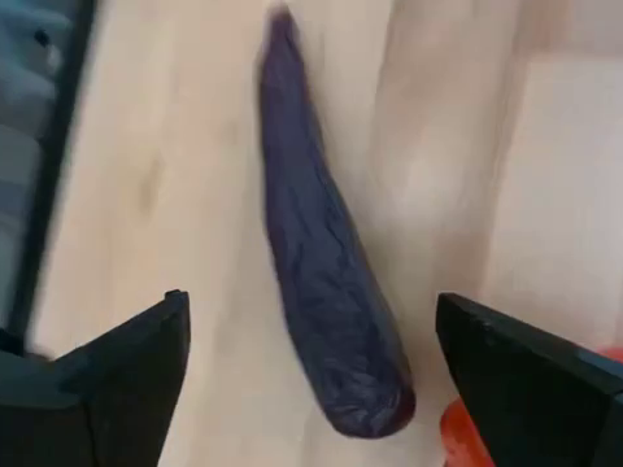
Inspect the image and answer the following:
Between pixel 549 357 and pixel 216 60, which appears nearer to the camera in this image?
pixel 549 357

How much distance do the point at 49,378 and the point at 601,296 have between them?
0.157 metres

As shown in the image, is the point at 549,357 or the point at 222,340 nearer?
the point at 549,357

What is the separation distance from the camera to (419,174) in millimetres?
160

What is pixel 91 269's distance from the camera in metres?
0.195

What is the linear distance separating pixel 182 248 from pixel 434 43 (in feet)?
0.432

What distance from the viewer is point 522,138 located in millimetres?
153

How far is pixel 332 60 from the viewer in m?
0.173

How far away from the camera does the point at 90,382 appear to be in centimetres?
5.8

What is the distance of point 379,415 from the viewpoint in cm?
12.8

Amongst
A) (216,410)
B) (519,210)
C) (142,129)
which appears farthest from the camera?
(142,129)

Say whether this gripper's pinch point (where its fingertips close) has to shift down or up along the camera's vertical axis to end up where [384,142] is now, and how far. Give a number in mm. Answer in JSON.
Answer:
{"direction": "up", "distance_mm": 55}

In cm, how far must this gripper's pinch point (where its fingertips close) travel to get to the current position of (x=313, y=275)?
2.5

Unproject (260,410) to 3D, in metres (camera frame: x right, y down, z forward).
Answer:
(-0.021, 0.072, 0.168)

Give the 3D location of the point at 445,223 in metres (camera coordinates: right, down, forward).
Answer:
(0.048, -0.003, 0.156)

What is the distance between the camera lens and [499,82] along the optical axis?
156 millimetres

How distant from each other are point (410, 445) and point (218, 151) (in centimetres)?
13.9

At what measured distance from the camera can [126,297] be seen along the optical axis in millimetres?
188

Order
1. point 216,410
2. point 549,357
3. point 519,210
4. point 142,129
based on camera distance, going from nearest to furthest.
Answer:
point 549,357
point 519,210
point 216,410
point 142,129

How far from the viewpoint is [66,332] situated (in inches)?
7.69

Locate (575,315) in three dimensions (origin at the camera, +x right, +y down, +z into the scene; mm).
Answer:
(86, 27, 144)

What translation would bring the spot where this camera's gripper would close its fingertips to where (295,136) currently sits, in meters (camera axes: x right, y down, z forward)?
(-0.008, -0.053, 0.037)

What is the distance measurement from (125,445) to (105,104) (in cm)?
18.1

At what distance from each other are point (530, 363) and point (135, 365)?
0.069 meters

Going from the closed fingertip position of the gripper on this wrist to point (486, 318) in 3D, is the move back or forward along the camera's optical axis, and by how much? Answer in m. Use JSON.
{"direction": "back", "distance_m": 0.019}

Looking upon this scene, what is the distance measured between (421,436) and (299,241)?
0.274 feet
